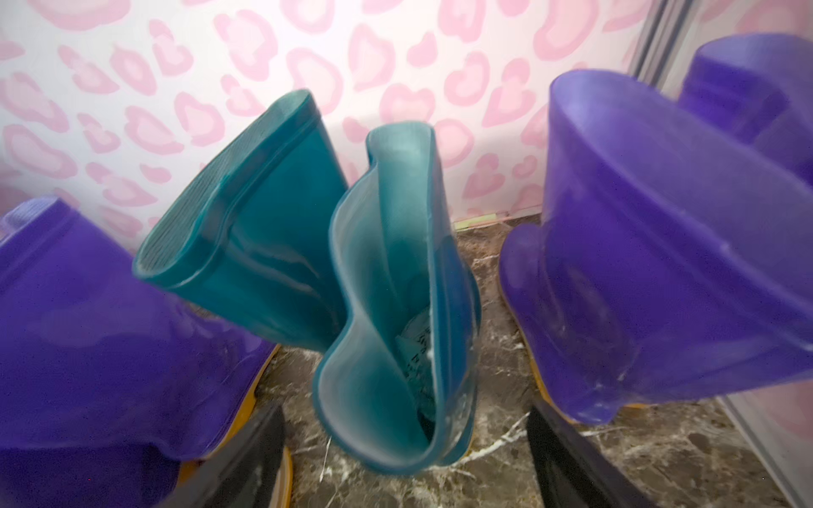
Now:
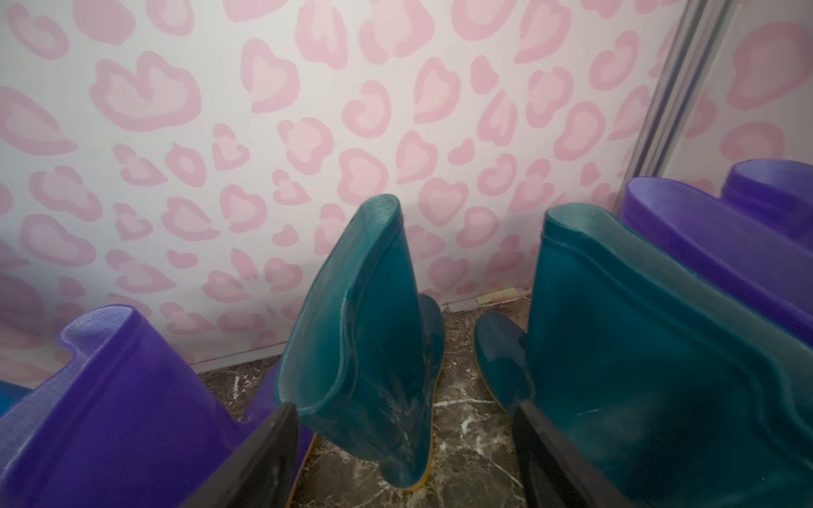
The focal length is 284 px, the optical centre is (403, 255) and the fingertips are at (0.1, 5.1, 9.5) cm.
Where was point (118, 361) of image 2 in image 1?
[42, 244]
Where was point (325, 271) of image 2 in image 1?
[217, 164]
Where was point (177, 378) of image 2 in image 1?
[120, 272]
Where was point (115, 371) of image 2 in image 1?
[40, 251]
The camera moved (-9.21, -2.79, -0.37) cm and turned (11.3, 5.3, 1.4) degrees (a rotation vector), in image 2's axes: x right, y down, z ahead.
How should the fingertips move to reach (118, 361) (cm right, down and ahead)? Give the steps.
Same point in image 1: (42, 244)
Lens distortion: small
With the camera's turn undone = (42, 244) rotated by (-11.3, -5.3, -1.4) degrees = (-43, 314)
Shift in x = -43 - 118 = -161 px
Pixels from centre = -43 - 403 = -446 px
Depth = (focal length * move right - pixels from centre * move ahead) / shift = (284 * (-9.21) - (-446) * (-0.37)) / (-161) = (-2615.64 - 165.02) / (-161) = -2780.66 / (-161) = 17.3 cm
Right of the camera: about -17.4 cm
Down from the camera: about 6.0 cm
Offset = (right, down, depth) - fingertips = (-17.4, 6.0, 17.3) - (0.1, 5.1, 9.5) = (-17.5, 0.9, 7.8) cm
Would the fingertips close on that exact spot? no
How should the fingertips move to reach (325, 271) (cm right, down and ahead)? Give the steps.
Same point in image 1: (217, 164)
Lens distortion: small
With the camera's turn undone = (217, 164) rotated by (-11.3, -5.3, -1.4) degrees = (184, 224)
Shift in x = 184 - 325 = -141 px
Pixels from centre = 184 - 403 = -219 px
Depth = (focal length * move right - pixels from centre * move ahead) / shift = (284 * (-9.21) - (-219) * (-0.37)) / (-141) = (-2615.64 - 81.03) / (-141) = -2696.67 / (-141) = 19.1 cm
Right of the camera = (x - centre x) * depth / focal length = (325 - 403) * 19.1 / 284 = -5.2 cm
Down from the camera = (y - centre y) * depth / focal length = (271 - 255) * 19.1 / 284 = 1.1 cm
Offset = (right, down, depth) - fingertips = (-5.2, 1.1, 19.1) - (0.1, 5.1, 9.5) = (-5.3, -4.0, 9.6) cm
Would the fingertips close on that exact spot? no
